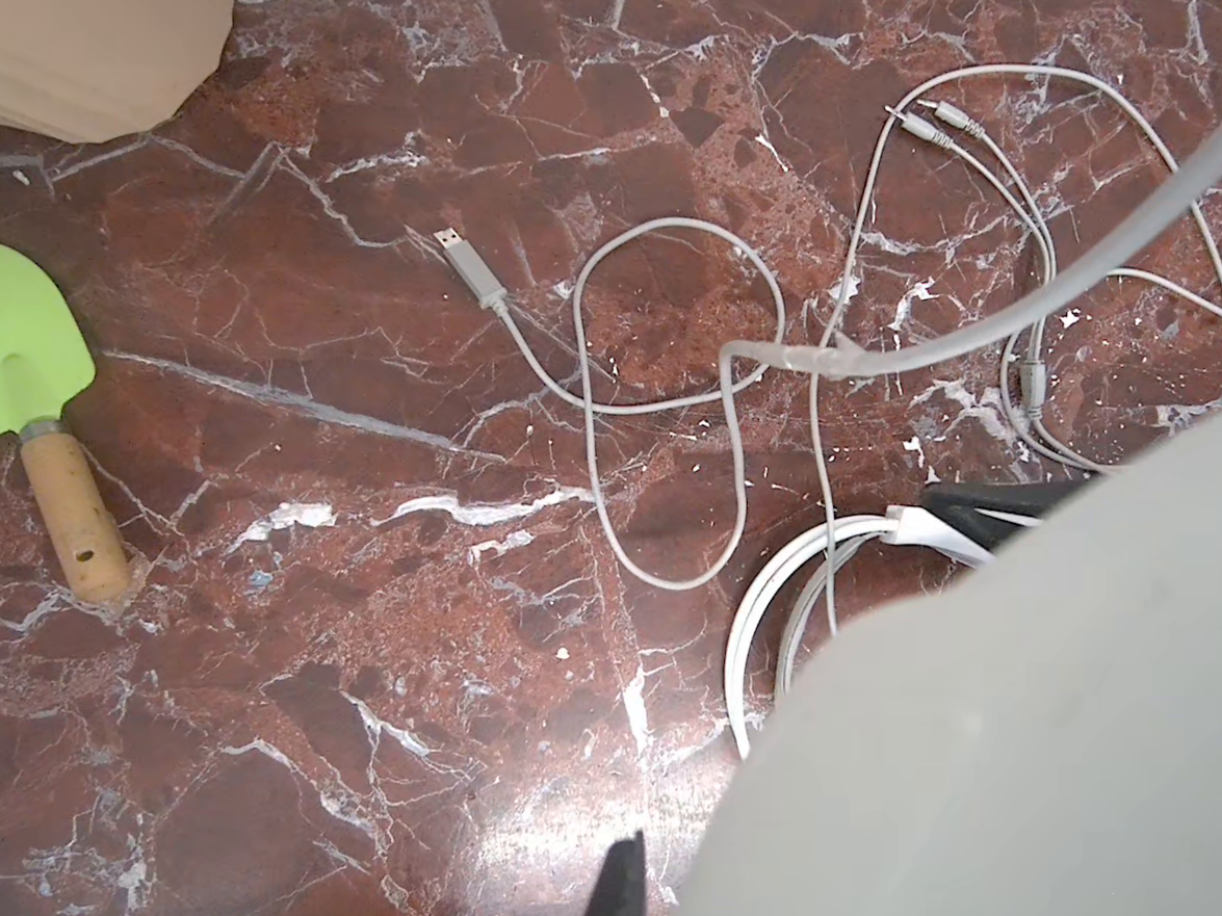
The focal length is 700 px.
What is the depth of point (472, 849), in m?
0.380
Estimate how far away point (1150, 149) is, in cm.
48.3
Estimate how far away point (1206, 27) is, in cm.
49.8
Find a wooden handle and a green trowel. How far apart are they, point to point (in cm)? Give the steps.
Wooden handle: at (55, 460), depth ≈ 33.7 cm
Green trowel: at (0, 361), depth ≈ 34.8 cm
Difference across the image ≈ 5.9 cm
Depth difference = 34.8 - 33.7 = 1.1 cm
Total distance = √(difference across the image² + depth difference²) = √(5.9² + 1.1²) = 6.0 cm
